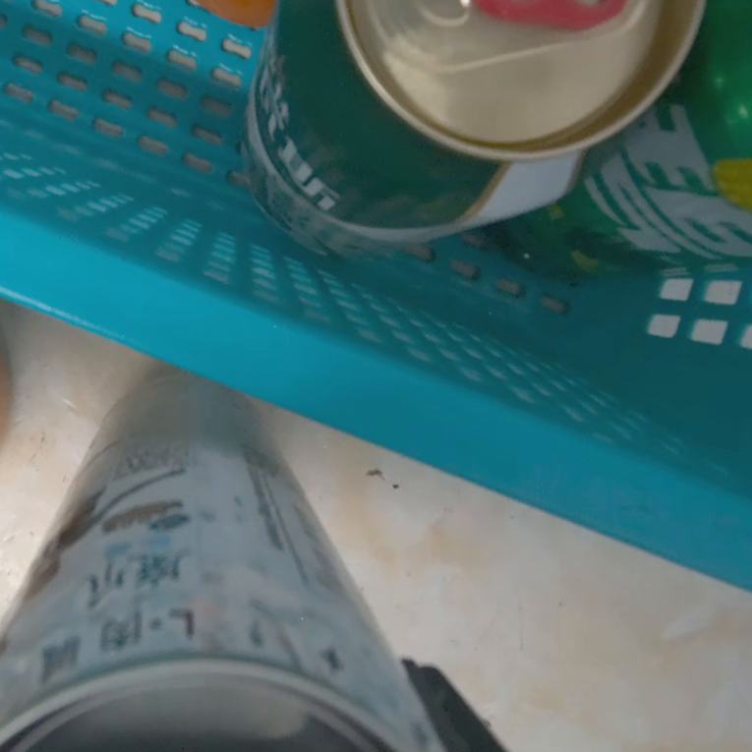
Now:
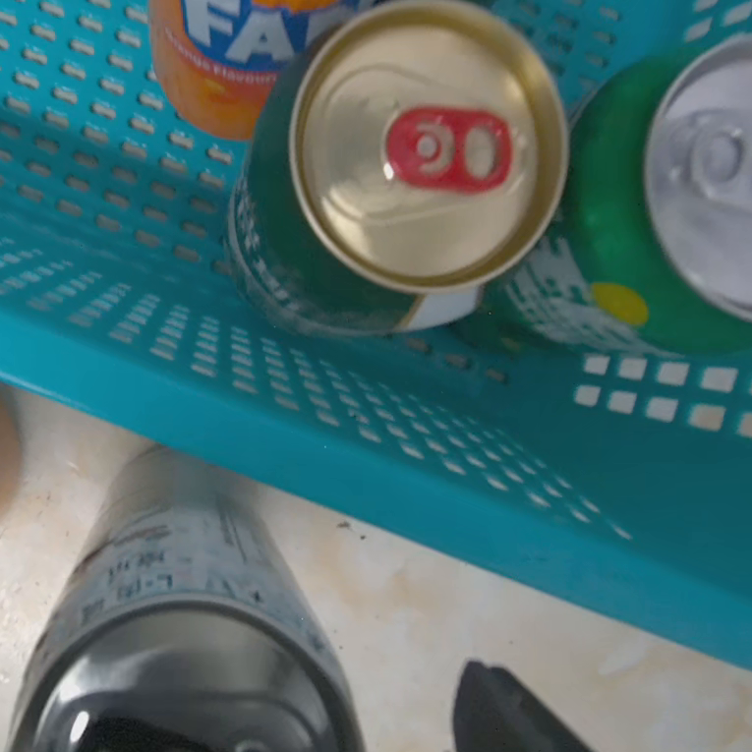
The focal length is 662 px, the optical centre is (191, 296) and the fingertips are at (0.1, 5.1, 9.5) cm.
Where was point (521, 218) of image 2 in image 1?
[641, 61]
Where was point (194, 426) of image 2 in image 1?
[206, 340]
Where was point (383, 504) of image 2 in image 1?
[430, 435]
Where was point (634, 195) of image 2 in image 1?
out of view
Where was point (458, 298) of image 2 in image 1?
[552, 170]
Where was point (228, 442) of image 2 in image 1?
[248, 361]
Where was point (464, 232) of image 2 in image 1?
[564, 82]
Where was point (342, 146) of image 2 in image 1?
out of view
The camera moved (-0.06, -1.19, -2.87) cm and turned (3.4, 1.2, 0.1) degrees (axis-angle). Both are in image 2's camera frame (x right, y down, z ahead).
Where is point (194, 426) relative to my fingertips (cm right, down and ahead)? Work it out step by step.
Same point in image 1: (206, 340)
Lens distortion: small, but non-square pixels can throw off triangulation
Estimated depth ≈ 13.6 cm
Right of the camera ≈ 0.1 cm
Down from the camera ≈ 2.5 cm
Offset = (right, down, depth) - fingertips = (0.1, 2.5, 13.6) - (0.1, 5.1, 9.5) = (0.0, -2.6, 4.1) cm
If I closed now, would that point be between the fingertips? no
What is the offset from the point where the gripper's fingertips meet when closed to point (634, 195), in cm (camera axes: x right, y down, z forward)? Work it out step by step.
Same point in image 1: out of view, so can't triangulate
Estimated depth ≈ 13.2 cm
Right of the camera = (x - centre x) × depth / focal length = (634 - 191) × 13.2 / 662 = 8.8 cm
Down from the camera = (y - centre y) × depth / focal length = (195 - 296) × 13.2 / 662 = -2.0 cm
Offset = (right, down, depth) - fingertips = (8.8, -2.0, 13.2) - (0.1, 5.1, 9.5) = (8.7, -7.1, 3.7) cm
If I closed now, would that point be between the fingertips? no
